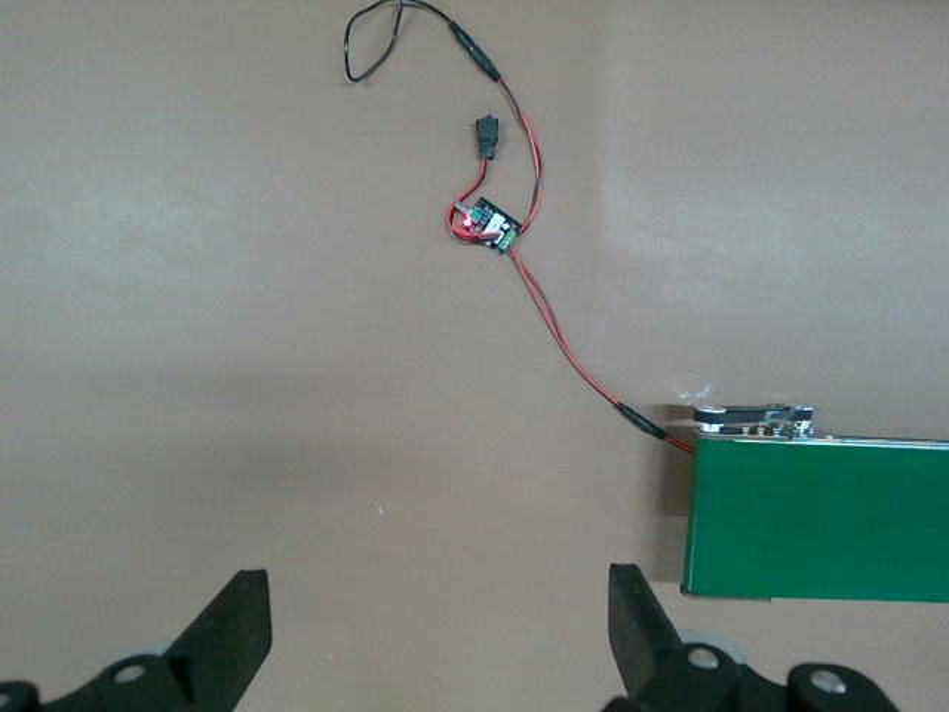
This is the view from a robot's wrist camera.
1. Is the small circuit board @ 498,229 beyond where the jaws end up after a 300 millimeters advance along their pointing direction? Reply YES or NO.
YES
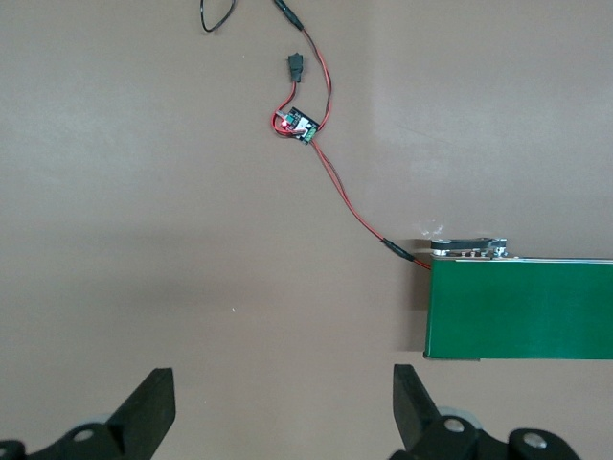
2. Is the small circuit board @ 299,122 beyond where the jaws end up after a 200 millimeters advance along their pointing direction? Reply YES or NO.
YES
